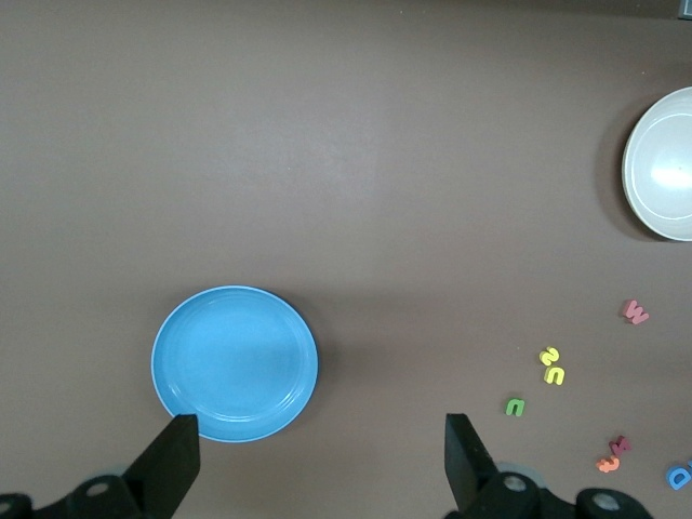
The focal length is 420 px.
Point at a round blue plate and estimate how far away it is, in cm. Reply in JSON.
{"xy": [234, 362], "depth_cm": 52.9}
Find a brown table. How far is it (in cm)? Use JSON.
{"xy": [346, 162], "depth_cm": 51.7}
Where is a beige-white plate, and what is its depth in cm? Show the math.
Pixel: (662, 164)
Edge pixels: (656, 102), (656, 234)
Apparent size = 234 − 102 = 132 px
Actual size ≈ 16.9 cm
Distance from the camera = focal length × actual size ÷ apparent size = 420 × 16.9 ÷ 132 = 53.8 cm
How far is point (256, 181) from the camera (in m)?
0.51
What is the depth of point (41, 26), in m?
0.47
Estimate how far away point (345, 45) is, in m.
0.50
